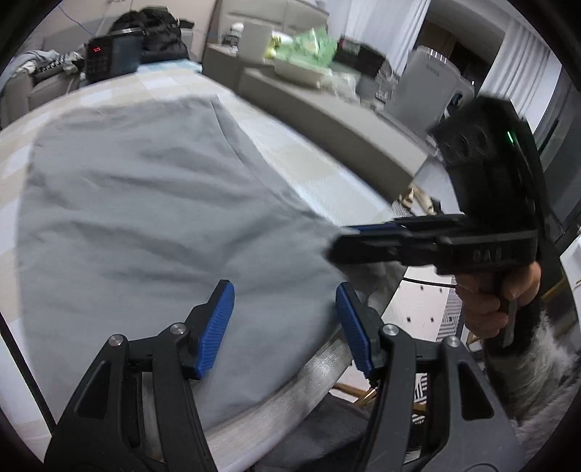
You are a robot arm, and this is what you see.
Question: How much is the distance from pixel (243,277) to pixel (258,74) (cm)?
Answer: Best guess: 44.0 centimeters.

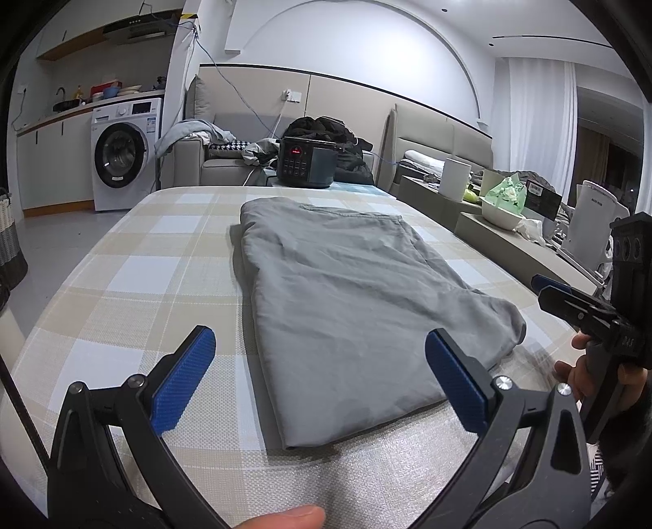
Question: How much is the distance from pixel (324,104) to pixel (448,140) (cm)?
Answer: Best guess: 178.7 centimeters.

